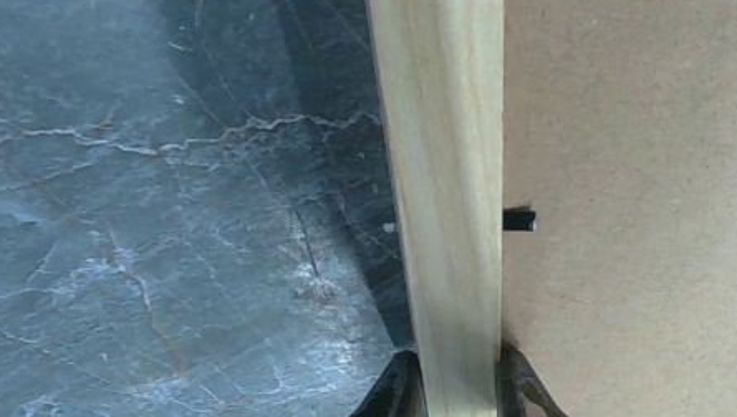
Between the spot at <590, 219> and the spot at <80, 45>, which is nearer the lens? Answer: spot at <80, 45>
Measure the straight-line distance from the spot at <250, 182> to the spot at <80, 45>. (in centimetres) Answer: 3.0
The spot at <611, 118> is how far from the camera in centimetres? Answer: 10.9
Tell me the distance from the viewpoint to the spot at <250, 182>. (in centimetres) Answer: 11.6
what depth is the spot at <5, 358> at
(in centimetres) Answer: 13.9
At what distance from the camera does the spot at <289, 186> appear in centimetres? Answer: 11.7
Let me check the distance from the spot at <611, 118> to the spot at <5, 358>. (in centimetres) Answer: 11.6
